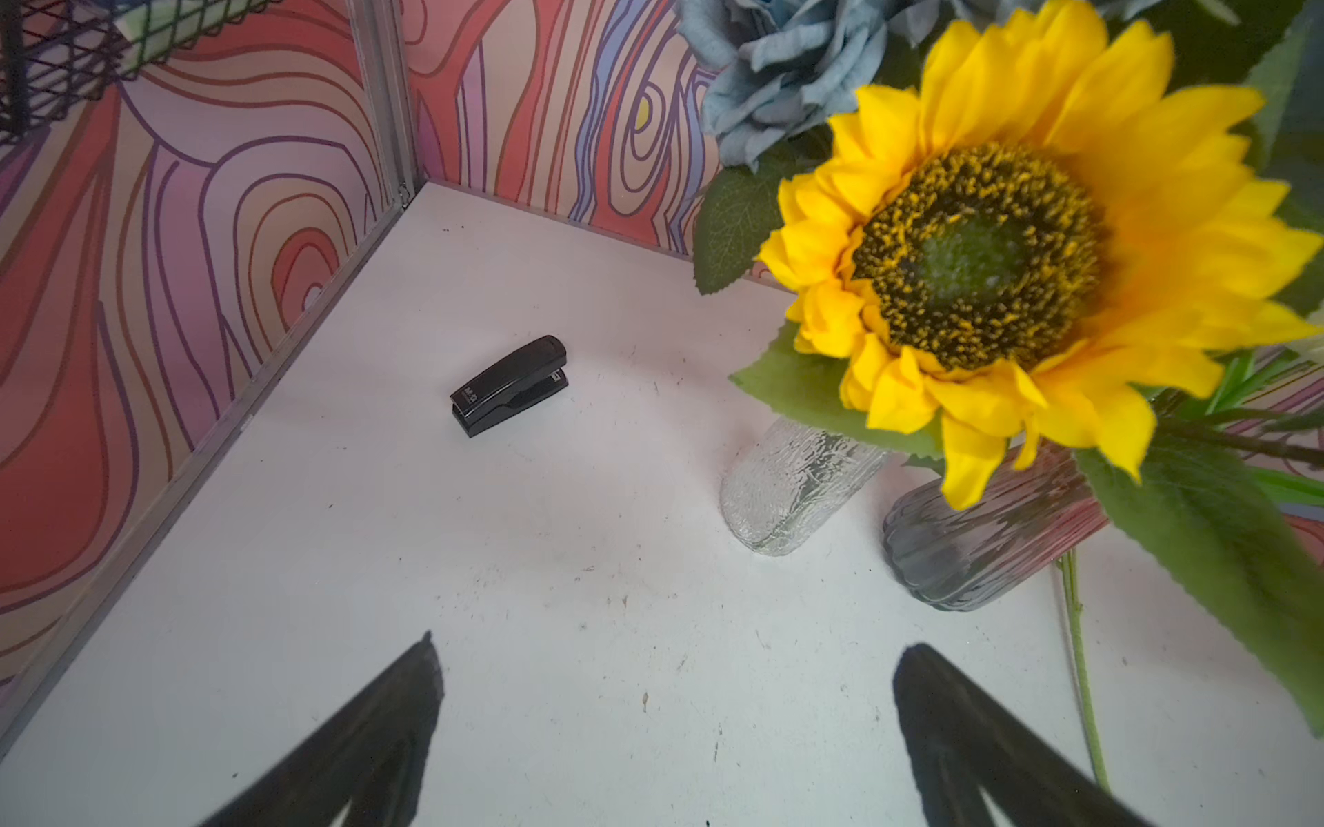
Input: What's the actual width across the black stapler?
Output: Approximately 0.05 meters.
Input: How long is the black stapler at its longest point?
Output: Approximately 0.10 meters.
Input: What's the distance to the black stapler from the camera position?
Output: Approximately 0.38 meters.
